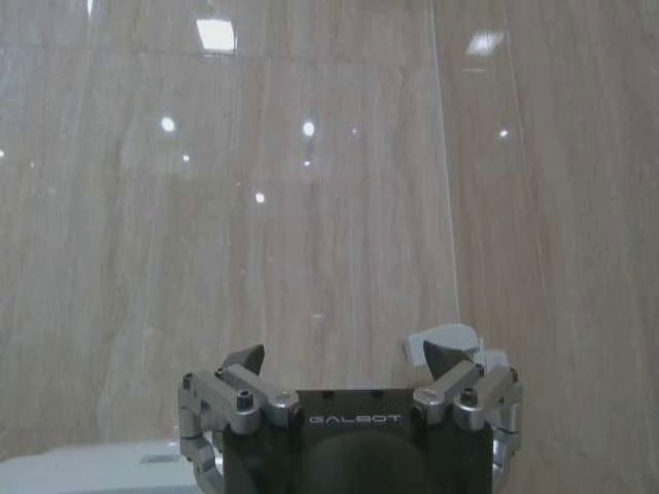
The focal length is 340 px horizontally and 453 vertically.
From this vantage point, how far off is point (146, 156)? 0.730 m
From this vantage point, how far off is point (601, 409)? 0.363 m
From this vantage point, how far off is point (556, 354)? 0.433 m
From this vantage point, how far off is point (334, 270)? 0.715 m
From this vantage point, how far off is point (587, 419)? 0.380 m
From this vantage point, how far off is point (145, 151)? 0.732 m
